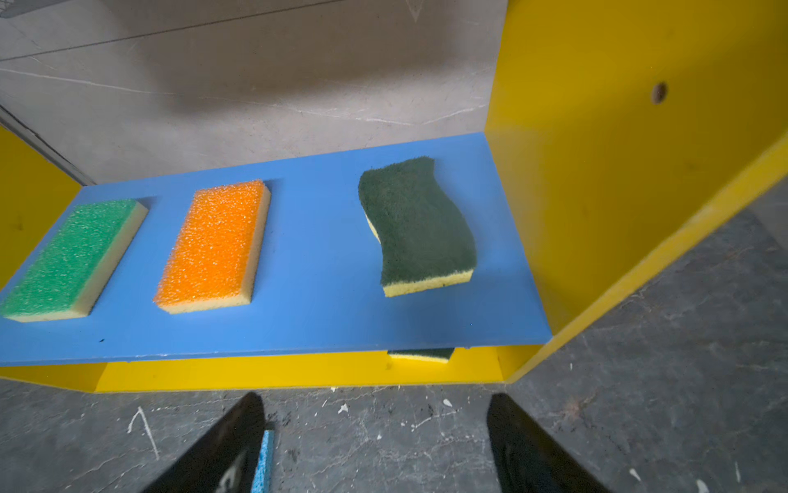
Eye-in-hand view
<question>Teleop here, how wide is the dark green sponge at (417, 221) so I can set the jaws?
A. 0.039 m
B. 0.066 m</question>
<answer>B.</answer>
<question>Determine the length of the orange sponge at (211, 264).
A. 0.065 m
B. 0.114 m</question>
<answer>B.</answer>
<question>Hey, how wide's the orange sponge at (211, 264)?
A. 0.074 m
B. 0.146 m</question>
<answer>A.</answer>
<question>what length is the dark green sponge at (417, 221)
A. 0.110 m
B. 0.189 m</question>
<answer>A.</answer>
